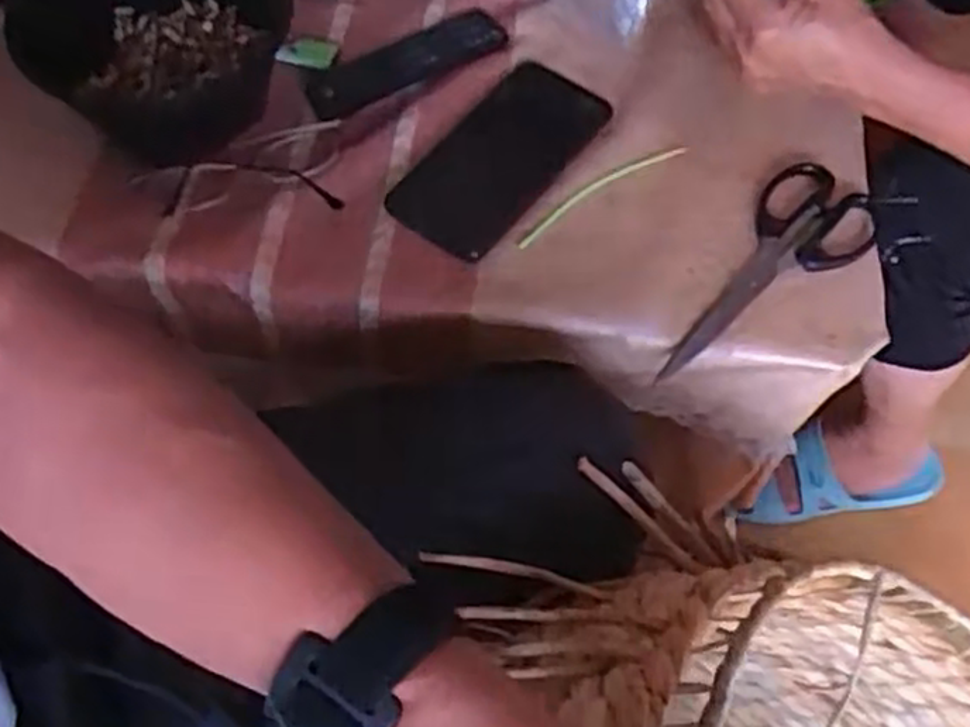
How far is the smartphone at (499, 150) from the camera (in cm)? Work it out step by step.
Edges: (573, 81), (424, 239)
True span across the view ~ 14.5 cm
Span in pixels = sqrt((573 - 424)**2 + (239 - 81)**2) = 217 px
Focal length ~ 960 px
Distance from the camera = focal length * true span / span in pixels = 960 * 14.5 / 217 = 64.1 cm
